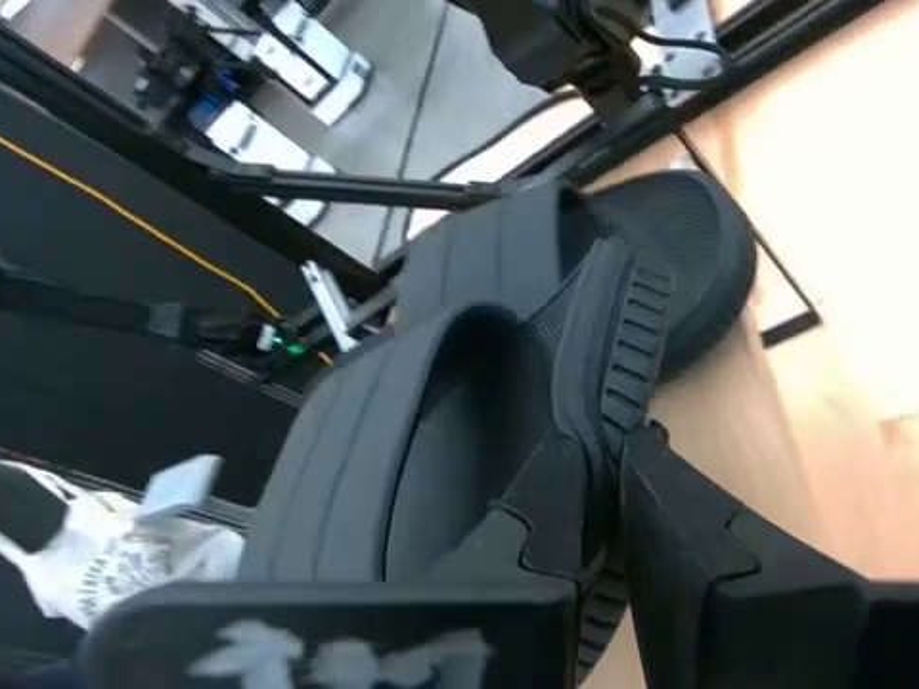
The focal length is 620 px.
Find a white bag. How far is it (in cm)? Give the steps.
Position in the image: (108, 557)
Opposite edges: (49, 617), (88, 491)
Size in the image = sqrt((88 - 49)**2 + (617 - 491)**2) = 132 px
Actual size ~ 23.4 cm
Distance from the camera = focal length * actual size / size in the image = 620 * 23.4 / 132 = 109.9 cm
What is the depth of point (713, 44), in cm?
50.5
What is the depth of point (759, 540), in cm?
6.5
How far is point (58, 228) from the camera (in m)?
2.05
